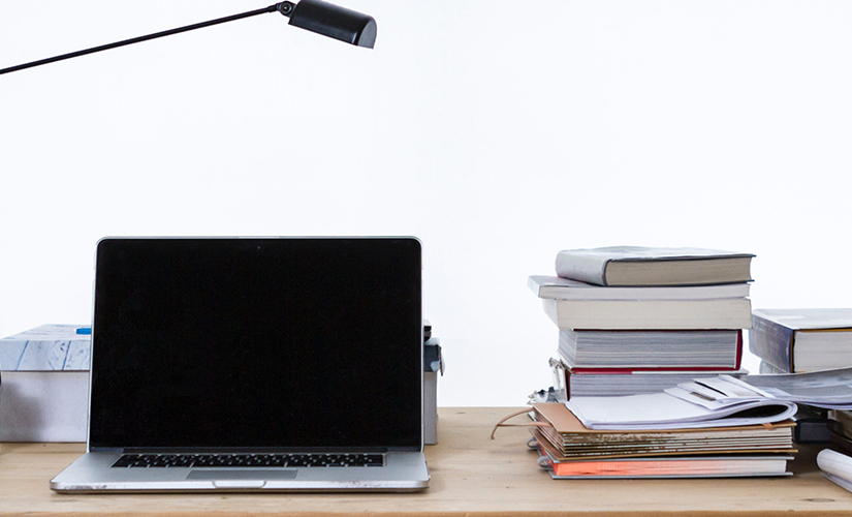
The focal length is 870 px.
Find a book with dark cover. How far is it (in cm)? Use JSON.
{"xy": [653, 265], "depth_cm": 98.0}
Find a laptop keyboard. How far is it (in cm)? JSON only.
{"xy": [245, 460], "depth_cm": 88.3}
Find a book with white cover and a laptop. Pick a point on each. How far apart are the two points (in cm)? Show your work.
Book with white cover: pixel (674, 413), depth ≈ 88.7 cm
Laptop: pixel (255, 367), depth ≈ 93.0 cm
Offset in the image plane ≈ 43.6 cm
Depth offset = 93.0 − 88.7 = 4.3 cm
Total distance = √(offset in the image plane² + depth offset²) = √(43.6² + 4.3²) = 43.8 cm
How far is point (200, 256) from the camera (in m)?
0.945
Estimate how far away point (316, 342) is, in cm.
93.4
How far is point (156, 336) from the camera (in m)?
0.931
